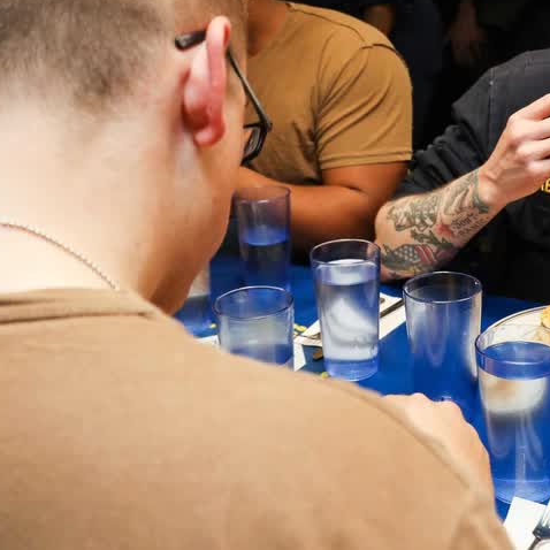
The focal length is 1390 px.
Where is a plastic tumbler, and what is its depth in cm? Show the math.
Pixel: (522, 406)
Opposite edges: (518, 326), (525, 498)
Size in the image = √((525 − 518)² + (498 − 326)²) = 172 px
Physical size ≈ 14.7 cm
Distance = focal length × physical size / size in the image = 1390 × 14.7 / 172 = 118.8 cm
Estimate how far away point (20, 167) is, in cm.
92.9
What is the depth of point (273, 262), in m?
1.592
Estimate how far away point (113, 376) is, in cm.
85.9
